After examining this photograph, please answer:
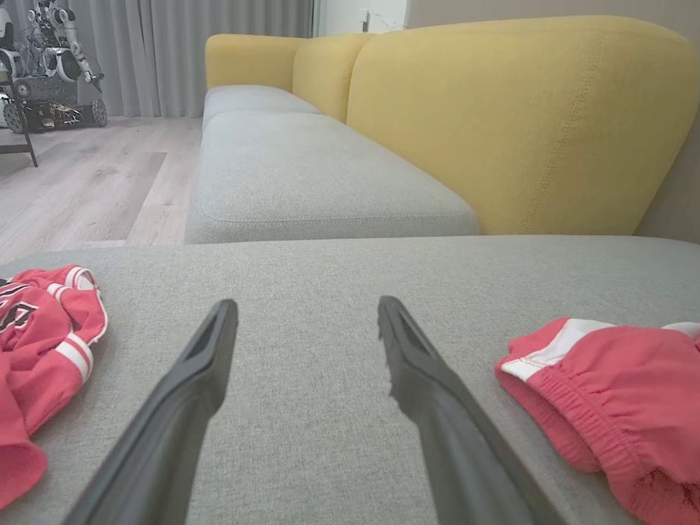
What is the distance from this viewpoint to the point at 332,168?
76.5 cm

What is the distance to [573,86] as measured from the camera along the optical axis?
24.70 inches

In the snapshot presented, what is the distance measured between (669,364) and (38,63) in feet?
12.276

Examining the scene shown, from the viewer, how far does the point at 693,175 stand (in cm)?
72.9

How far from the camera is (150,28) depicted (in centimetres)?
291.2

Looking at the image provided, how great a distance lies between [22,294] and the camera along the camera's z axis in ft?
0.797

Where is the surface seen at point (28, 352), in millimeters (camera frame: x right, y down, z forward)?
(-216, 60, 208)

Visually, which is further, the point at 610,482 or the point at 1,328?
the point at 1,328

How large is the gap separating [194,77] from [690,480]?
153.10 inches

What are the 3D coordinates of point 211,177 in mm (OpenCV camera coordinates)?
(-285, -175, 709)

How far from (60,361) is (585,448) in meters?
0.311

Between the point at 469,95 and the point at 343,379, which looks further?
the point at 469,95

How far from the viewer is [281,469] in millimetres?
189

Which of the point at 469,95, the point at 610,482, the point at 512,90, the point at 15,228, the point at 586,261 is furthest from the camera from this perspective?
the point at 15,228

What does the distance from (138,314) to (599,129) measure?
2.423 ft

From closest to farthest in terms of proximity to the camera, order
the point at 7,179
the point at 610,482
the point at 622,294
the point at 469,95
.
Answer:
1. the point at 610,482
2. the point at 622,294
3. the point at 469,95
4. the point at 7,179

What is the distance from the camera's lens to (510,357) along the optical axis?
25.4 centimetres

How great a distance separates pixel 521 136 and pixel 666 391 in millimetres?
603

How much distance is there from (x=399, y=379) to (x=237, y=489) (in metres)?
0.147

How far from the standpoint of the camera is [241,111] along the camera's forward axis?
4.683ft

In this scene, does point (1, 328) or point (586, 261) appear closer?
point (1, 328)

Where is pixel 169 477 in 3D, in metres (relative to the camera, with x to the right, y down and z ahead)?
(-0.030, 0.036, 0.054)

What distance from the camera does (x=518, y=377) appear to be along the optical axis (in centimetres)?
24.8
